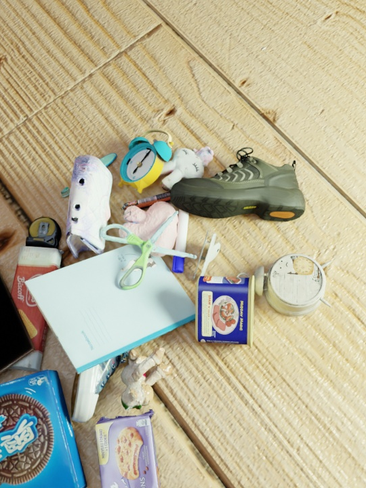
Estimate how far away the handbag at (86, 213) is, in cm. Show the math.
Edge pixels: (86, 155), (78, 257)
Actual size ≈ 18.4 cm
Size in pixels = √((86 - 78)² + (257 - 155)²) = 102 px
Focal length ≈ 620 px
Depth = focal length · actual size / size in pixels = 620 · 18.4 / 102 = 111.8 cm
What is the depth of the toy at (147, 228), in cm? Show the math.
Edge pixels: (123, 225), (177, 225)
Actual size ≈ 9.8 cm
Size in pixels = 177 - 123 = 54 px
Depth = focal length · actual size / size in pixels = 620 · 9.8 / 54 = 112.5 cm
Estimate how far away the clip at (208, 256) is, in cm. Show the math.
Edge pixels: (214, 232), (200, 276)
Actual size ≈ 8.1 cm
Size in pixels = √((214 - 200)² + (276 - 232)²) = 46 px
Depth = focal length · actual size / size in pixels = 620 · 8.1 / 46 = 109.2 cm
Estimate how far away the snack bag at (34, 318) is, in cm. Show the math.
Edge pixels: (41, 247), (18, 369)
Actual size ≈ 22.2 cm
Size in pixels = √((41 - 18)² + (369 - 247)²) = 124 px
Depth = focal length · actual size / size in pixels = 620 · 22.2 / 124 = 111.0 cm
